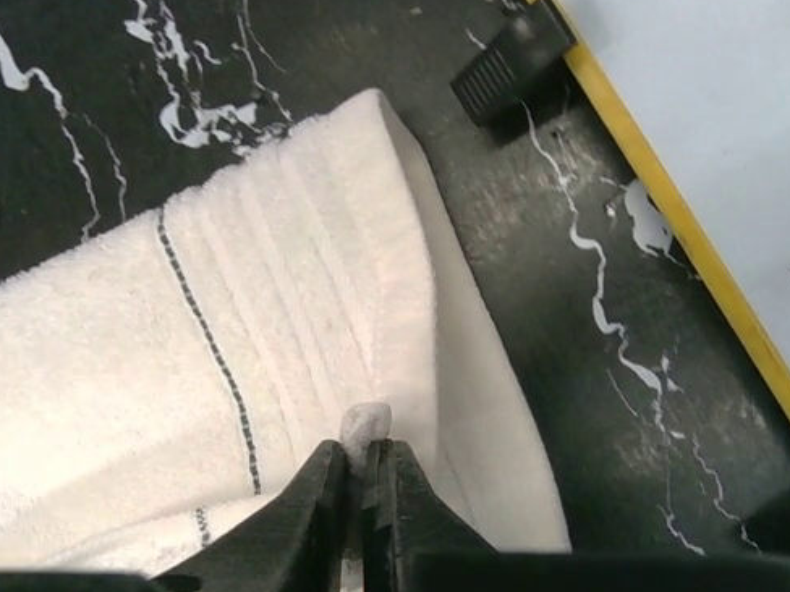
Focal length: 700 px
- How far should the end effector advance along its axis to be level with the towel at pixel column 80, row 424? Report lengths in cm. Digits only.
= 5.4
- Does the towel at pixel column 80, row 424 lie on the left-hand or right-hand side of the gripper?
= left
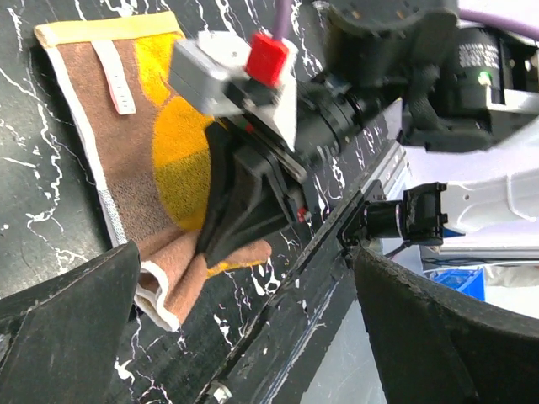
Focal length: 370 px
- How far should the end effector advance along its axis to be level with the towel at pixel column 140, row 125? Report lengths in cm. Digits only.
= 14.6
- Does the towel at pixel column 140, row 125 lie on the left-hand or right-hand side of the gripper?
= left
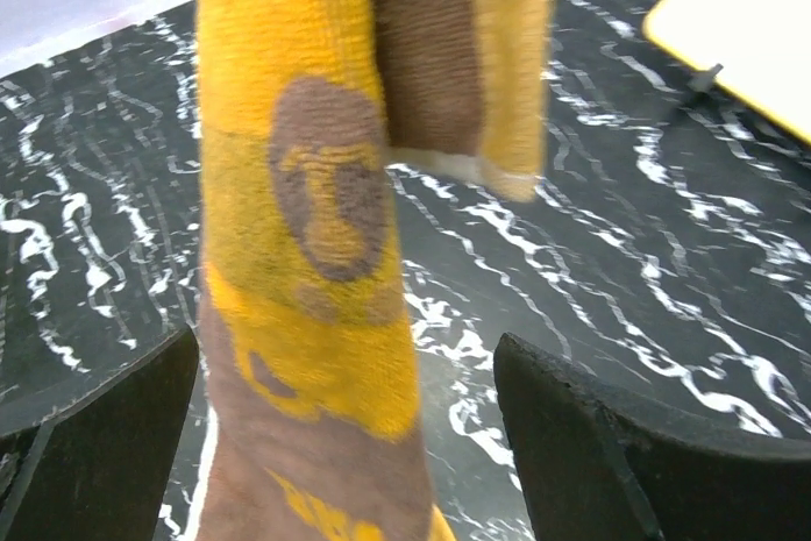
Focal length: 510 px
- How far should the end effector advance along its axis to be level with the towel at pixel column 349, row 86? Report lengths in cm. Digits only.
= 0.8
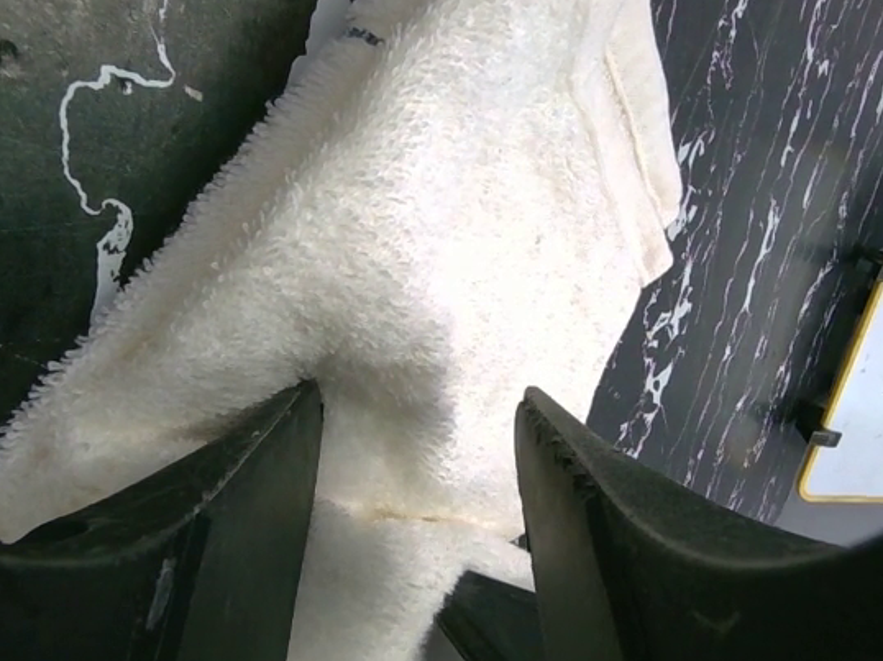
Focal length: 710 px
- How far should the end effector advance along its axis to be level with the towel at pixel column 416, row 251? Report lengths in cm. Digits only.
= 1.4
